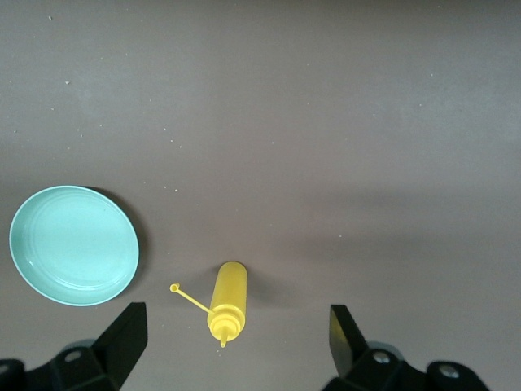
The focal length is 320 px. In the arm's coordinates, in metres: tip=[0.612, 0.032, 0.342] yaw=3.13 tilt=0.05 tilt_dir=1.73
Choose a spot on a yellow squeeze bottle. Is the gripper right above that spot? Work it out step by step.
Yellow squeeze bottle: pixel (226, 311)
Spot straight below the gripper: (251, 198)
Gap right in the picture ≈ -0.031 m
Gap up in the picture ≈ -0.117 m
Picture right, in the arm's axes = (cos(yaw), sin(yaw)) = (cos(3.13), sin(3.13)) = (-1.000, 0.012)
Picture up, in the arm's axes = (-sin(yaw), cos(yaw)) = (-0.012, -1.000)
Move = gap right × picture right + gap up × picture up = -0.031 × (-1.000, 0.012) + (-0.117) × (-0.012, -1.000) = (0.032, 0.117) m
New position = tip + move = (0.612, 0.032) + (0.032, 0.117) = (0.644, 0.149) m
Distance to move = √(0.032² + 0.117²) = 0.121 m
Lined up (within 0.02 m)? 0.121 ≥ 0.02, so no
